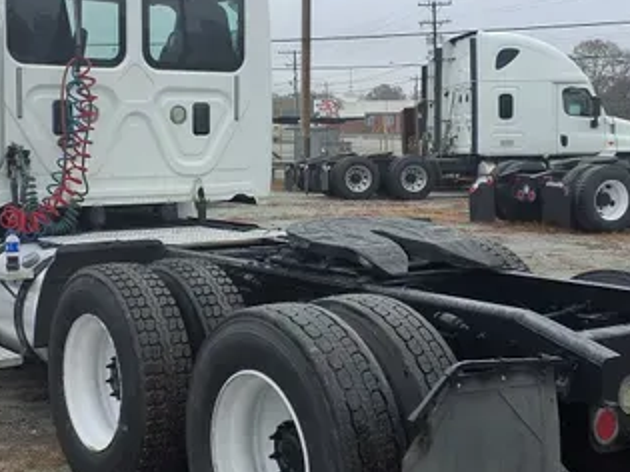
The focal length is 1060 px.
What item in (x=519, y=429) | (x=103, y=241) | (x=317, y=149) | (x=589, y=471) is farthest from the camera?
(x=317, y=149)

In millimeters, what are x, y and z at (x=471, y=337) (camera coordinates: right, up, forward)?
(582, -377, 4014)

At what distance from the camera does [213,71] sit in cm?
688

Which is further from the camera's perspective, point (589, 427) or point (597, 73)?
point (597, 73)

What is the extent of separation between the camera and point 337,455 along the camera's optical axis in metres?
3.21

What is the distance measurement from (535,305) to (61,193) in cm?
296

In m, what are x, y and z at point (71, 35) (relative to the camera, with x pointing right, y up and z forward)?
(-1.47, 1.21, 6.31)

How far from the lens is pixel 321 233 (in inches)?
193

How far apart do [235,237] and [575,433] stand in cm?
271

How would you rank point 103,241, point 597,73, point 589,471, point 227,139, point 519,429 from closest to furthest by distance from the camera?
point 519,429 → point 589,471 → point 103,241 → point 227,139 → point 597,73

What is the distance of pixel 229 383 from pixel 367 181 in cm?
2283

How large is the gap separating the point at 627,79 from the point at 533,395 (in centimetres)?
7305

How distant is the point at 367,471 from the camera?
319cm

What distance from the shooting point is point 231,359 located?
150 inches

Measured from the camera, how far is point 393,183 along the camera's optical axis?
26269 mm

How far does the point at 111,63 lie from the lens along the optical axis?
646 centimetres

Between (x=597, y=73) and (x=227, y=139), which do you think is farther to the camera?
(x=597, y=73)

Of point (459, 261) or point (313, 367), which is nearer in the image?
point (313, 367)

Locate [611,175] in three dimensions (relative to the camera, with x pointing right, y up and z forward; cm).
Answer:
(480, 100, 1747)

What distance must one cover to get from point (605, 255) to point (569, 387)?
37.2ft

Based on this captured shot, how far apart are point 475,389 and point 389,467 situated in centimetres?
37

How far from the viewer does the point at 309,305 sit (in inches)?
149

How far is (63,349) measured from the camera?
5052 millimetres
